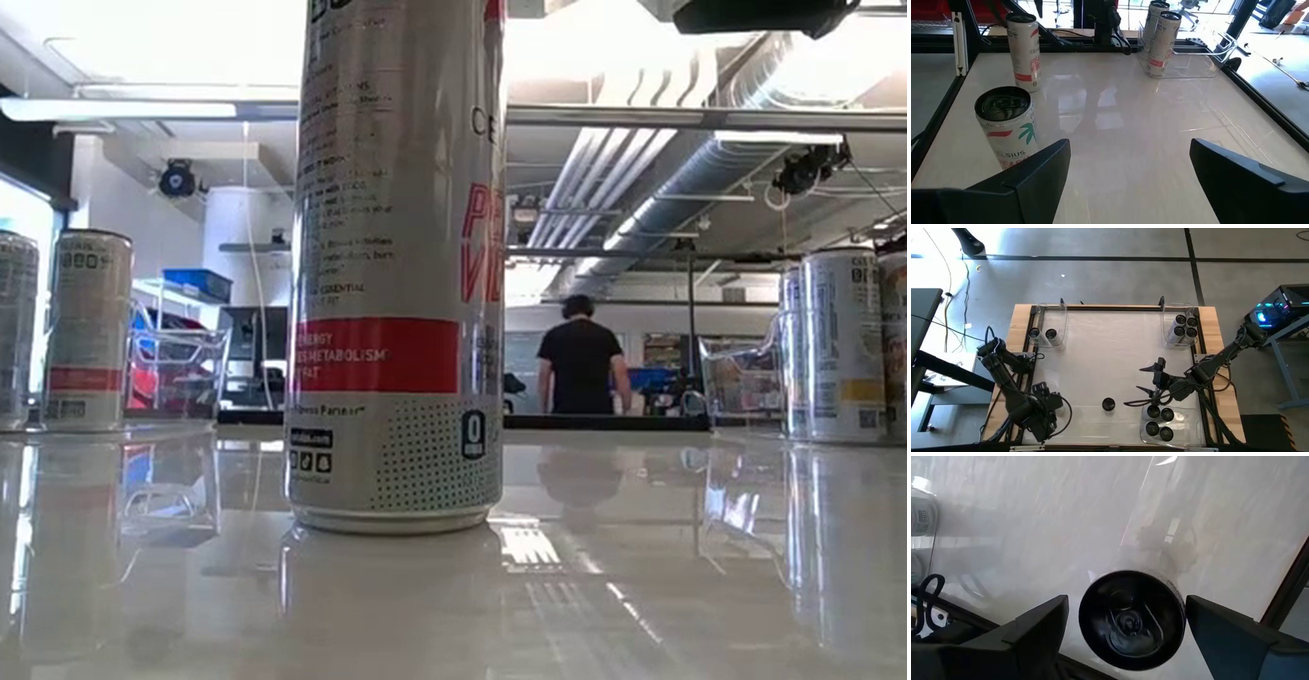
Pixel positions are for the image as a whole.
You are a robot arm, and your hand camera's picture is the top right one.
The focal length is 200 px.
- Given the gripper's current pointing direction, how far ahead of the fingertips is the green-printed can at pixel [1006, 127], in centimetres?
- around 8.9 cm
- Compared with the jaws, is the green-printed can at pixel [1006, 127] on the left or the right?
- left
